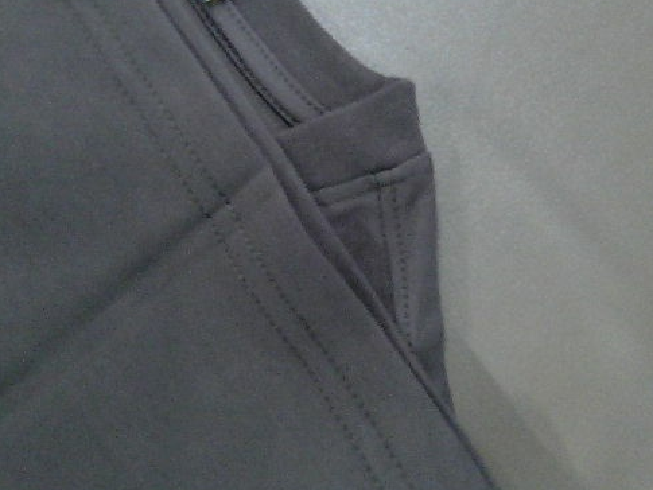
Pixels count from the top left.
distance from camera to the spot at (x=629, y=465)?
Depth: 5.9 inches.
Taking depth into account, what's the distance between the spot at (x=395, y=255) and the spot at (x=539, y=26)?
2.7 inches
Estimate the camera's range to the spot at (x=395, y=255).
I'd estimate 6.0 inches.
From the camera, how far is the spot at (x=539, y=26)?
I'd say 6.2 inches.
